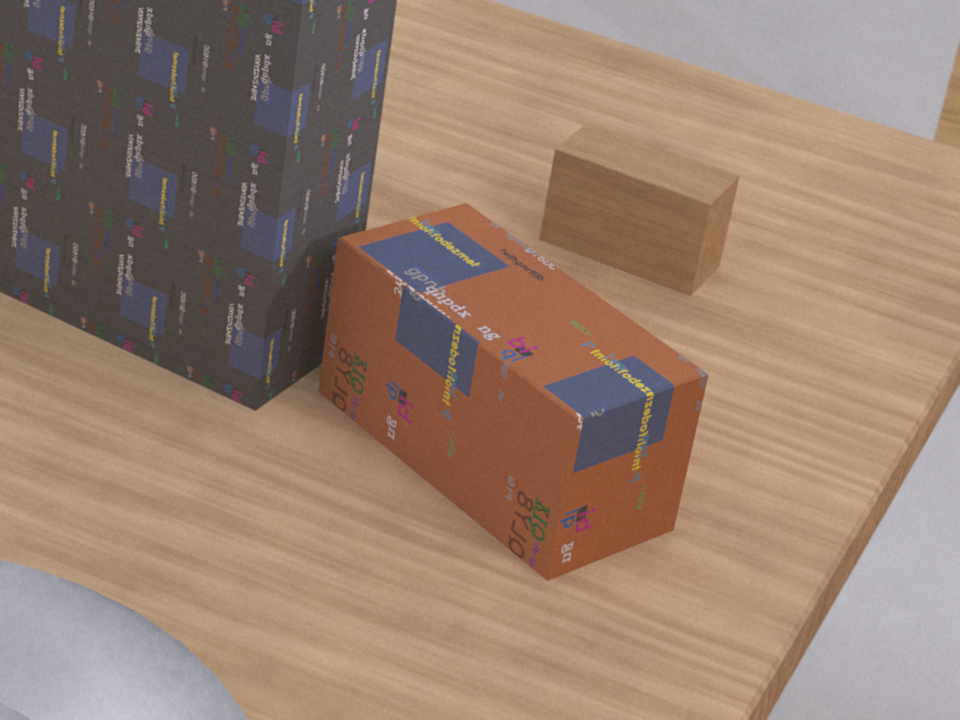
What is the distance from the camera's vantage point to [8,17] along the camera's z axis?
931 mm

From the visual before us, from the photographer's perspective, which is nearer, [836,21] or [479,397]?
[479,397]

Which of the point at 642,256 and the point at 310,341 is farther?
the point at 642,256

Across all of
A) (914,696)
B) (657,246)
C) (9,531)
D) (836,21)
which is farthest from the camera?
(836,21)

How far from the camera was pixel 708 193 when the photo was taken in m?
1.052

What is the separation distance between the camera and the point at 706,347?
3.393ft

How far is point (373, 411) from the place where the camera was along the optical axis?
0.938m

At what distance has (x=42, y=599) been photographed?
0.812m

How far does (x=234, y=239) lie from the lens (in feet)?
3.011

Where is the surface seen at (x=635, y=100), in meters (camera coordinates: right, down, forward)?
(0.075, -0.125, 1.222)

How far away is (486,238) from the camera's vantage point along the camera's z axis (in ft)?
3.092

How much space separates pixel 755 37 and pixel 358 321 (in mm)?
2137

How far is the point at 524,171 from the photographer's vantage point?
114.3 centimetres

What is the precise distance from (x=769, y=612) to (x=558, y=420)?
0.106 meters

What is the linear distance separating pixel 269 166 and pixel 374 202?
0.672ft

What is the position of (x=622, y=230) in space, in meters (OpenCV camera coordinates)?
(0.060, -0.055, 1.069)

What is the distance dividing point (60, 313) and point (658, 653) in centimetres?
27.9
